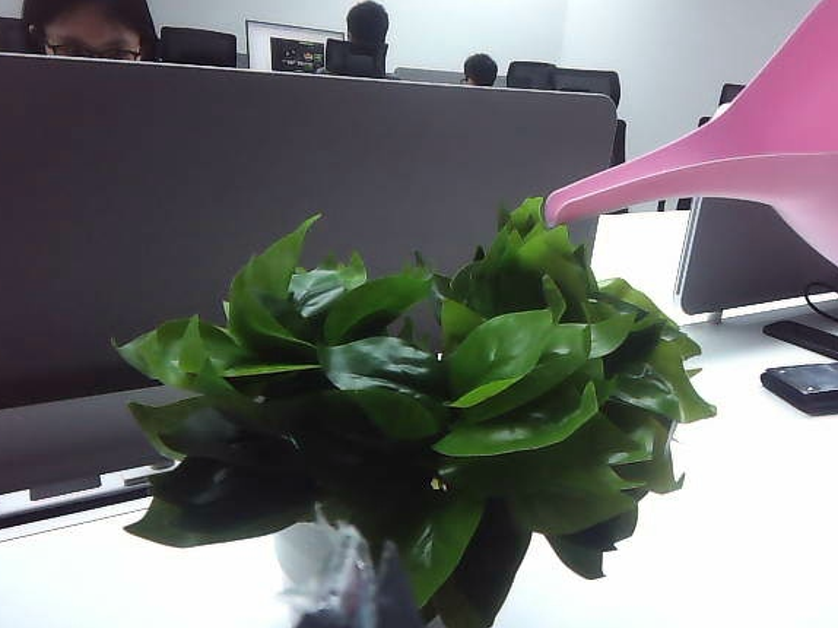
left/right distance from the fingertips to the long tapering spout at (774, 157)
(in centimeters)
Right: 18.2 centimetres
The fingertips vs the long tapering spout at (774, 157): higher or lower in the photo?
Lower
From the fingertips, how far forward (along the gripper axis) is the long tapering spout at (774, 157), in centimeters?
27.5 centimetres
